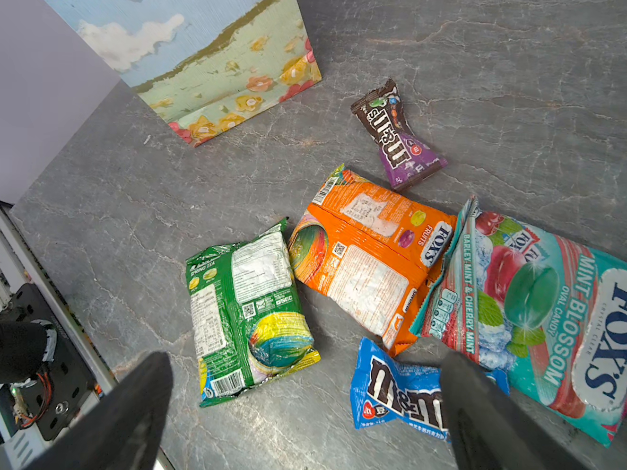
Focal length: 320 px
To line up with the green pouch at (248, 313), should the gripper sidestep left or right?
Left.

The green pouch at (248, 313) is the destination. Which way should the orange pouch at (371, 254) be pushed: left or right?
Left.

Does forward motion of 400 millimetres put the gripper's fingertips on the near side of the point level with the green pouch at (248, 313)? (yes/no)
No.

